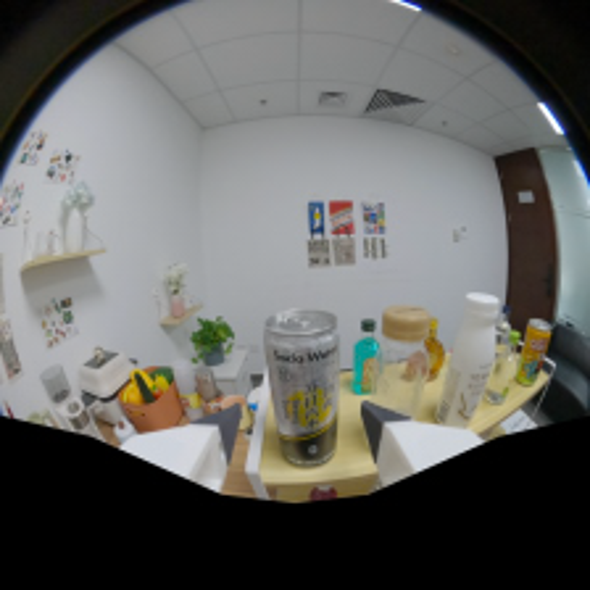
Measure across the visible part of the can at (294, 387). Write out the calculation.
Real size ≈ 4.9 cm
Opposite edges: (269, 387), (338, 387)
Size in pixels = 338 - 269 = 69 px
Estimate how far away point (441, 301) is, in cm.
202.2
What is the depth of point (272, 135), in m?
1.694
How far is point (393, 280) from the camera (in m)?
1.978
